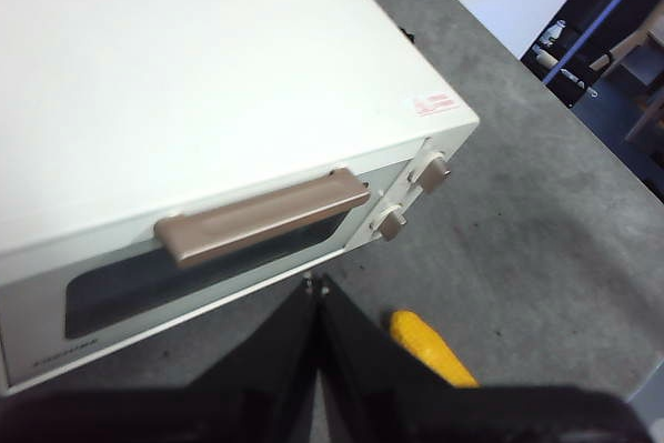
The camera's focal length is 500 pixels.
<question>In a depth map where nearer surfaces are rendered brighter, which of the corn @ (430, 350) or the oven @ (175, 88) would appear brighter?</question>
<answer>The oven.</answer>
<question>Which would be the incorrect pick if the instruction was 'take the one on the right in this view', the corn @ (430, 350) or the oven @ (175, 88)?</question>
<answer>The oven.</answer>
<question>Would the oven @ (175, 88) need a longer hook than the corn @ (430, 350) to pull it in to the camera?</question>
<answer>No.</answer>
<question>If this picture were rotated 180 degrees, would the oven @ (175, 88) end up to the left or right of the corn @ (430, 350)?</question>
<answer>Right.</answer>
